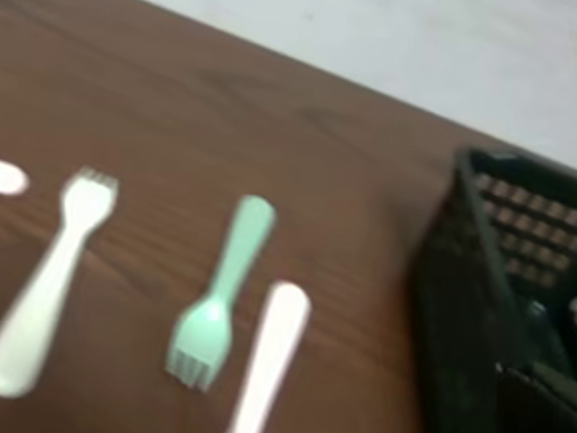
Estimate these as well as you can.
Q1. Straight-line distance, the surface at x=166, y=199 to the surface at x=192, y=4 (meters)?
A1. About 0.280 m.

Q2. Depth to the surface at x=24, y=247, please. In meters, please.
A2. About 0.309 m.

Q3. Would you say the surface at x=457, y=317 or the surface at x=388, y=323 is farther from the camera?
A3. The surface at x=388, y=323.

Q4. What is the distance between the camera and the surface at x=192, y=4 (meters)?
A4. About 0.586 m.

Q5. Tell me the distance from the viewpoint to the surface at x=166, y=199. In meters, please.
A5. About 0.381 m.

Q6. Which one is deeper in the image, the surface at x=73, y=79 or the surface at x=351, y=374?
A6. The surface at x=73, y=79.

